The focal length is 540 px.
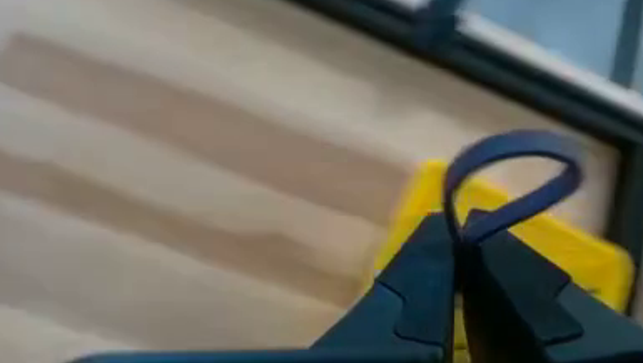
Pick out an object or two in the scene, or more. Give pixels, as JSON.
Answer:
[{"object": "dark band", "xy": [510, 183]}]

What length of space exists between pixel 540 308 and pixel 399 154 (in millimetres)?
233

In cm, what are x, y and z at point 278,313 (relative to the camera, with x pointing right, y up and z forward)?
(-1.9, -6.3, 27.3)

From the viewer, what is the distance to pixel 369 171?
0.953 ft

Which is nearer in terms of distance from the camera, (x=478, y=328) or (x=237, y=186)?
(x=478, y=328)

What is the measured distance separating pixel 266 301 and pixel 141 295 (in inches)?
2.19

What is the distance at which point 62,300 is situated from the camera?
0.856 ft

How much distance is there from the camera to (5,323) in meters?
0.257

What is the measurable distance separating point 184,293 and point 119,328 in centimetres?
3.0

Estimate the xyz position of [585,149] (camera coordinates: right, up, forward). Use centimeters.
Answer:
(16.2, 1.9, 31.2)

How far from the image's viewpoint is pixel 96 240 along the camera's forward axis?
0.267m

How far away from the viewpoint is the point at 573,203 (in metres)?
0.306

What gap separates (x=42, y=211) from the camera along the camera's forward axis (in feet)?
0.870

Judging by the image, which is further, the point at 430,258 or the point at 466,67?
the point at 466,67

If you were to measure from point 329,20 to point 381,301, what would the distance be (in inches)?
9.97

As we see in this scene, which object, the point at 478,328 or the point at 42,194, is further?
the point at 42,194

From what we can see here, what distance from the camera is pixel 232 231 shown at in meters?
0.276

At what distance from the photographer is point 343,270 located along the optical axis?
0.280 m
